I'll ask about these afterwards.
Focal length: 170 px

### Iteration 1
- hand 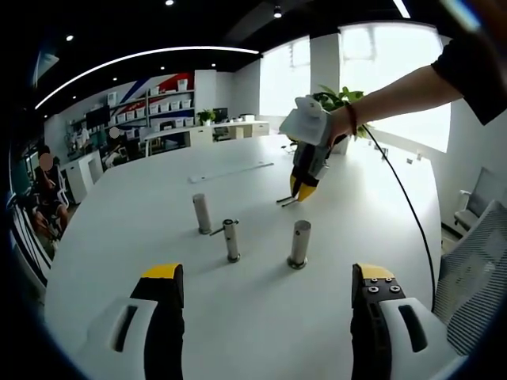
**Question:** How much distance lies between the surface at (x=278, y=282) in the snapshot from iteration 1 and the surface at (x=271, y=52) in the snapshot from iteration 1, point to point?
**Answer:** 4.86 m

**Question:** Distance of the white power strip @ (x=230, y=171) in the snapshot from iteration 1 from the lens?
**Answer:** 0.53 m


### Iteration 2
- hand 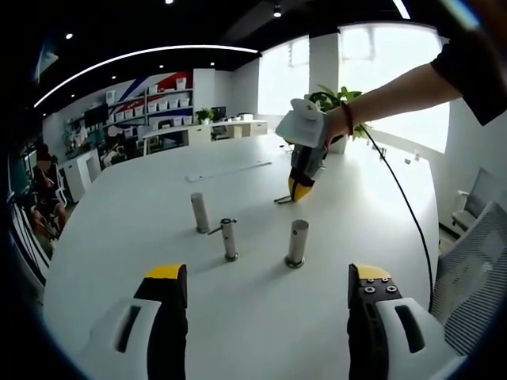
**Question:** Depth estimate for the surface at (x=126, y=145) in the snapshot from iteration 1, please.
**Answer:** 2.98 m

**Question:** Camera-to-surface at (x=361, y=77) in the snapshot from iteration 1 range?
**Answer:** 1.79 m

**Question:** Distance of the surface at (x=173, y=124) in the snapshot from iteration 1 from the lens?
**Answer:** 4.15 m

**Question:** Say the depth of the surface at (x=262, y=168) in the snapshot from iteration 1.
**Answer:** 0.55 m

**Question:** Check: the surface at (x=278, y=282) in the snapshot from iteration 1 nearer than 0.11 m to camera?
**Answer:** no

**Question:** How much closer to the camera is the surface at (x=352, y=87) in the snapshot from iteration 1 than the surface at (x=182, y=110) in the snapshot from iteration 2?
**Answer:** 2.23 m

